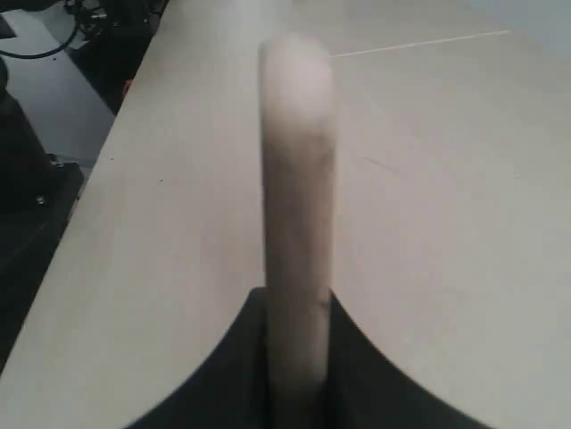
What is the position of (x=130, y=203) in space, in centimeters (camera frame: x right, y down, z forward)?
(-17.2, 0.6, 49.6)

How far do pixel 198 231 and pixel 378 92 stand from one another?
0.37m

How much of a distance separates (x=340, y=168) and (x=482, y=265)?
0.635 ft

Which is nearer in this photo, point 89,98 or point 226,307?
point 226,307

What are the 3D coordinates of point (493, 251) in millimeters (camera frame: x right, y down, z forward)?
(179, 46, 379)

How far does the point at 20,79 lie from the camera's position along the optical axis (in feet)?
4.04

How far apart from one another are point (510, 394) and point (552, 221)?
0.19 metres

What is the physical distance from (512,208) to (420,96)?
0.860 feet

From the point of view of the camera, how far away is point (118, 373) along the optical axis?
0.32 metres

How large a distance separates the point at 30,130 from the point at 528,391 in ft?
1.64

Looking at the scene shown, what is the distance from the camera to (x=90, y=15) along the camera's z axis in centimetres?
106.5

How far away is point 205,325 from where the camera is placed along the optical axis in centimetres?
34.8

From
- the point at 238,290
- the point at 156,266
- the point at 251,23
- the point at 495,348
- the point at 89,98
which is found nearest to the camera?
the point at 495,348

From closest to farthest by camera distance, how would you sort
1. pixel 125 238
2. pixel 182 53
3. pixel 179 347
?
pixel 179 347
pixel 125 238
pixel 182 53

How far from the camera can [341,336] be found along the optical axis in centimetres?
9.2

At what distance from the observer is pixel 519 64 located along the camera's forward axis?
68.2 cm

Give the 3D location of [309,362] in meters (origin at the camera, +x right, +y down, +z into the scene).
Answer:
(0.005, 0.030, 0.081)

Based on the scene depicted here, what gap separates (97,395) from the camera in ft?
1.02

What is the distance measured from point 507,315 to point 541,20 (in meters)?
0.61

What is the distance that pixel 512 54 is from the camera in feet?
2.35

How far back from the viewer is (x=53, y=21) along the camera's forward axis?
1179mm

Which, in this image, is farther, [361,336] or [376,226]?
[376,226]

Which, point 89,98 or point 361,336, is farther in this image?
point 89,98
